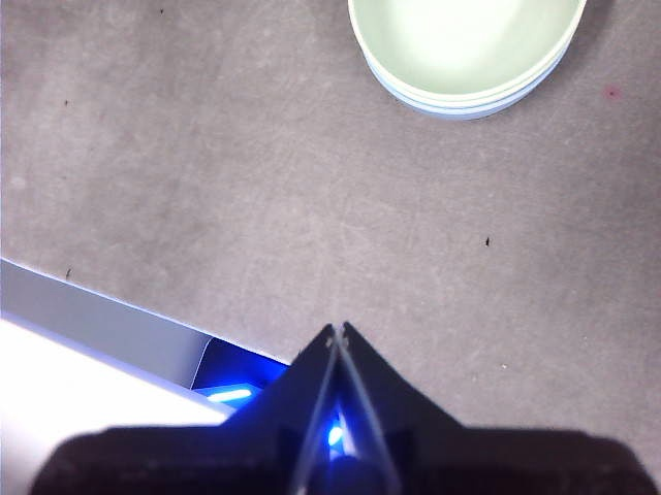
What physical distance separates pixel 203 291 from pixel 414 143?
0.203m

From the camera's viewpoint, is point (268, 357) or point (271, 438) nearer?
point (271, 438)

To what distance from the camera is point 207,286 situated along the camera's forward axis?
0.375 meters

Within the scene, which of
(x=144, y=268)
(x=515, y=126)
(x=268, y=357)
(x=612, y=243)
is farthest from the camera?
(x=144, y=268)

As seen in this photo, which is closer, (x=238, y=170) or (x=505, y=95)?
(x=505, y=95)

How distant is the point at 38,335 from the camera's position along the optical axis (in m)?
0.406

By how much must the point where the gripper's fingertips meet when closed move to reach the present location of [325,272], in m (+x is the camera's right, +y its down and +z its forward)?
(-0.010, -0.005, 0.222)

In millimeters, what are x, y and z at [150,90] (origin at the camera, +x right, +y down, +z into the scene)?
(-165, -137, 410)

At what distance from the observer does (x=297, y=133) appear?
0.375 metres

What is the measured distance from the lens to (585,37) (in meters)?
0.334

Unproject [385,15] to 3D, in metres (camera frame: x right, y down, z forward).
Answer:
(0.035, -0.170, 0.345)

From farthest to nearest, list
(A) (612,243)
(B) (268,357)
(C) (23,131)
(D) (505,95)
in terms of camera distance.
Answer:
(C) (23,131) > (B) (268,357) > (A) (612,243) > (D) (505,95)

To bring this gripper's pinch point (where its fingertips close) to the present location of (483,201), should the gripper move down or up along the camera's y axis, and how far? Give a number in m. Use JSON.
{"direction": "up", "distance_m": 0.058}

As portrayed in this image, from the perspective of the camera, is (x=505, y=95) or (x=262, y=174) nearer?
(x=505, y=95)

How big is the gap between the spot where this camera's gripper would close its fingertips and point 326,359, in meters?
0.028

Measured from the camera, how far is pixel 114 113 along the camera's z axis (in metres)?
0.415

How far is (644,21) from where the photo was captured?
0.326 metres

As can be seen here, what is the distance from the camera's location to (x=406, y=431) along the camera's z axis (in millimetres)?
64

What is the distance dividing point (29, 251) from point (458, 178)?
0.374 metres

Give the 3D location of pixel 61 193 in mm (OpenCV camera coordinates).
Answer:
(-247, -47, 417)

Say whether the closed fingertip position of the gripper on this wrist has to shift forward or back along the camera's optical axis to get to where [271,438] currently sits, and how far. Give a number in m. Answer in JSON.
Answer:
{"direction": "back", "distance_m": 0.077}

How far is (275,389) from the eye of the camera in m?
0.092

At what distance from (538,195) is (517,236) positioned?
32mm

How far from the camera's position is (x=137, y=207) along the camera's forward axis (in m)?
0.398

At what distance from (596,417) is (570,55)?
0.821ft

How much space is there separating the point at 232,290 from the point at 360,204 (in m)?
0.122
